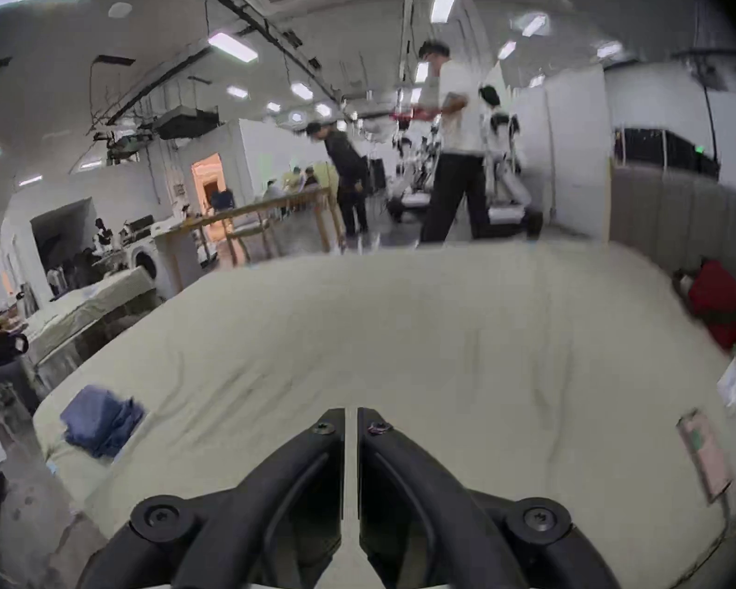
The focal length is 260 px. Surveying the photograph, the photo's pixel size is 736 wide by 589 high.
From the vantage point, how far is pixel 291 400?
15.30 inches

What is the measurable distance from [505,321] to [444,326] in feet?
0.433

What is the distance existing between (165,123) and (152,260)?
16.230 ft

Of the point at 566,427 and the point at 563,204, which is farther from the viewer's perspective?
the point at 563,204

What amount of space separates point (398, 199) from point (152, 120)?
22.380ft

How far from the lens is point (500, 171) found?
2.125m

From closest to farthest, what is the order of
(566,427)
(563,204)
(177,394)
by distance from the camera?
(566,427) < (177,394) < (563,204)

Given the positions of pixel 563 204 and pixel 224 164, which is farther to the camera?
pixel 224 164

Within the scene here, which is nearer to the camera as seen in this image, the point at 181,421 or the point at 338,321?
the point at 181,421

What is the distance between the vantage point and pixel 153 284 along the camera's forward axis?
1592 mm

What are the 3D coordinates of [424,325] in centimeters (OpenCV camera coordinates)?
(11.7, 6.4, 53.6)

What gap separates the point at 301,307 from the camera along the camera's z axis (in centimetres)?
69.8

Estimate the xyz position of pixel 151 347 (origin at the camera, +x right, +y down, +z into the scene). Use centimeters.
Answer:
(-63.8, 15.6, 59.3)

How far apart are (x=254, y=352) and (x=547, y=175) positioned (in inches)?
142.30

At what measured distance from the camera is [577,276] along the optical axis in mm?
624

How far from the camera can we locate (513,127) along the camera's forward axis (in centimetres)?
183.3

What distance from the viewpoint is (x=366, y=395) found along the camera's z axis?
0.384m

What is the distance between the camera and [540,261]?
75.8 cm

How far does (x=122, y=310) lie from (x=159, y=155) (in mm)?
6666

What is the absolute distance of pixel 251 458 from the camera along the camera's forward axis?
0.288 metres

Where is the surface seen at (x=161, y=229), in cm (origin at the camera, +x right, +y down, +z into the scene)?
(-194.8, -63.3, 195.4)

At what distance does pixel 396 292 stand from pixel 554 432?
1.674 feet

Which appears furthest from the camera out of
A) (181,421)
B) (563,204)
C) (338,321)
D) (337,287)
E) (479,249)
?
(563,204)
